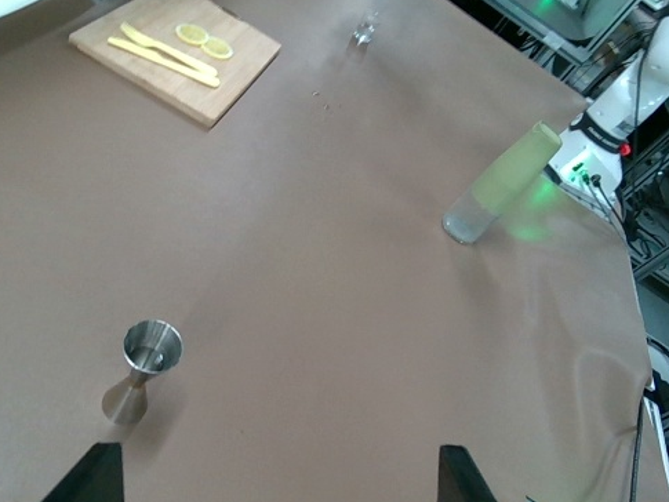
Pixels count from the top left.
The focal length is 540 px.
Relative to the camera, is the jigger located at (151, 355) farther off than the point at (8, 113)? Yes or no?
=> no
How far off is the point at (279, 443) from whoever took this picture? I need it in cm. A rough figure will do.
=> 55 centimeters
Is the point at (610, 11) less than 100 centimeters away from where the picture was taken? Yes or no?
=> no
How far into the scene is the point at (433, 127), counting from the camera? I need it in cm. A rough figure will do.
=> 118 centimeters
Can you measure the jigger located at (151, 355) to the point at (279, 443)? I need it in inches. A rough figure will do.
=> 7 inches
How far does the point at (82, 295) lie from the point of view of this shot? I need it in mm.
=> 543 millimeters
